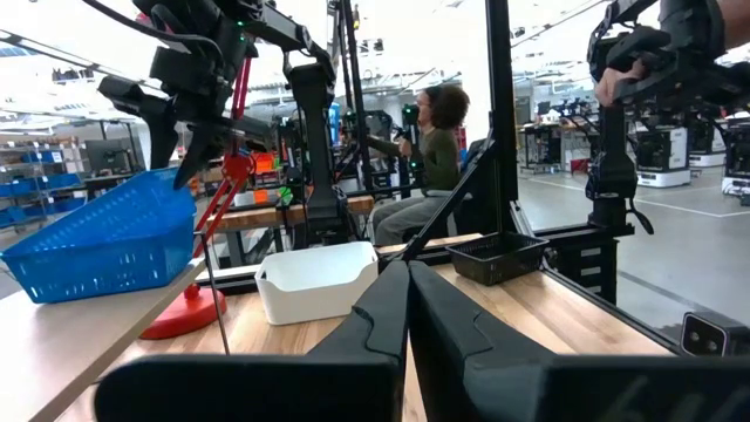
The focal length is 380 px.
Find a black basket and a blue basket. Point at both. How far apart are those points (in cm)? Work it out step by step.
Black basket: at (496, 258), depth: about 64.2 cm
Blue basket: at (115, 247), depth: about 37.8 cm
Gap across the image: about 46.6 cm
Depth gap = 64.2 - 37.8 = 26.4 cm
Straight-line distance = sqrt(gap across the image^2 + depth gap^2) = sqrt(46.6^2 + 26.4^2) = 53.6 cm
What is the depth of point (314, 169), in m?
0.728
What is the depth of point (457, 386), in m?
0.062
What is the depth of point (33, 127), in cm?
453.4
